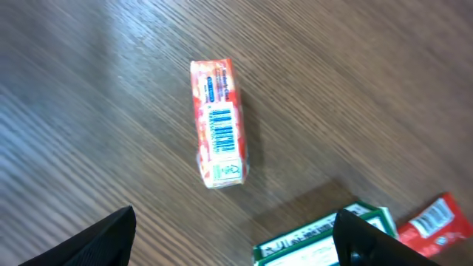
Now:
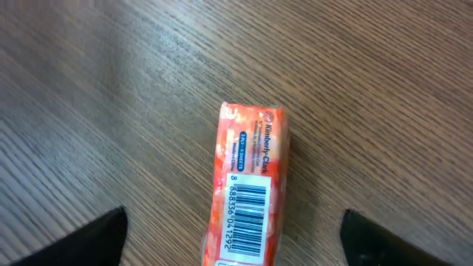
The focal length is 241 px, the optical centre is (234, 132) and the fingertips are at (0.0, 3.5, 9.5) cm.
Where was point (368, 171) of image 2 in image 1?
[292, 118]
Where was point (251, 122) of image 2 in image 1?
[212, 70]
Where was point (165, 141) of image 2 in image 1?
[145, 93]
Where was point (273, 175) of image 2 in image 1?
[232, 100]
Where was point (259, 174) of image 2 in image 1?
[224, 101]
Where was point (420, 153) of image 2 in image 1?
[325, 107]
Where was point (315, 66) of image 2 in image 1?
[261, 43]
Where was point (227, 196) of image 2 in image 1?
[207, 119]
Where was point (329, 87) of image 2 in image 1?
[269, 59]
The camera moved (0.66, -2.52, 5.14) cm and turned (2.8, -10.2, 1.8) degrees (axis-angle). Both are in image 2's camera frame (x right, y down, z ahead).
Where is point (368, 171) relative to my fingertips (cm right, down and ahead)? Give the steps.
Same point in image 1: (292, 118)
Lens distortion: small
With the camera's turn undone = (292, 118) rotated by (-2.8, 10.2, -1.8) degrees = (339, 127)
Parallax in y = 127 - 171 = -44 px
Pixels from centre = 127 - 132 = -5 px
Depth = (focal length * move down - pixels from centre * move ahead) / parallax = (241 * (-2.52) - (-5) * 5.14) / (-44) = (-607.32 - (-25.7)) / (-44) = -581.62 / (-44) = 13.2 cm
Right of the camera = (x - centre x) * depth / focal length = (368 - 234) * 13.2 / 241 = 7.3 cm
Down from the camera = (y - centre y) * depth / focal length = (171 - 132) * 13.2 / 241 = 2.1 cm
From the fingertips = (right, down, depth) - fingertips = (7.3, 2.1, 13.2) - (0.0, 3.5, 9.5) = (7.3, -1.4, 3.7) cm
If I closed now, would that point be between the fingertips? no
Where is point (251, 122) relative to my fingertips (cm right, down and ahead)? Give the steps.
Same point in image 1: (212, 70)
Lens distortion: small
With the camera's turn undone = (212, 70) rotated by (-2.8, 10.2, -1.8) degrees = (253, 83)
Parallax in y = 83 - 122 = -39 px
Pixels from centre = 83 - 132 = -49 px
Depth = (focal length * move down - pixels from centre * move ahead) / parallax = (241 * (-2.52) - (-49) * 5.14) / (-39) = (-607.32 - (-251.86)) / (-39) = -355.46 / (-39) = 9.1 cm
Right of the camera = (x - centre x) * depth / focal length = (251 - 234) * 9.1 / 241 = 0.6 cm
Down from the camera = (y - centre y) * depth / focal length = (122 - 132) * 9.1 / 241 = -0.4 cm
From the fingertips = (right, down, depth) - fingertips = (0.6, -0.4, 9.1) - (0.0, 3.5, 9.5) = (0.6, -3.9, -0.4) cm
If I closed now, would that point be between the fingertips? no
